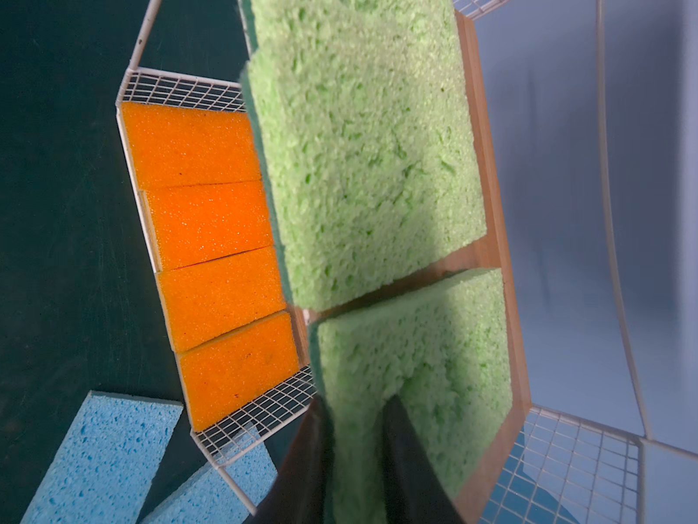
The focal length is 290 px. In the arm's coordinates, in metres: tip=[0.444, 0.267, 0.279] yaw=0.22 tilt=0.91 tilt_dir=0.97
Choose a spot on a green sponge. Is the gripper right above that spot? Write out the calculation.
Green sponge: at (426, 363)
Where the gripper would land: (345, 409)
Error right in the picture ≈ 0.027 m
Error up in the picture ≈ 0.011 m
Picture right, in the arm's axes = (cos(yaw), sin(yaw)) = (cos(0.22), sin(0.22)) = (0.976, 0.218)
Picture up, in the arm's axes = (-sin(yaw), cos(yaw)) = (-0.218, 0.976)
Move = error right × picture right + error up × picture up = 0.027 × (0.976, 0.218) + 0.011 × (-0.218, 0.976) = (0.024, 0.017) m
Target = tip + move = (0.444, 0.267) + (0.024, 0.017) = (0.468, 0.284) m
Length of the move = √(0.024² + 0.017²) = 0.029 m
Lined up (within 0.02 m)? 0.029 ≥ 0.02, so no
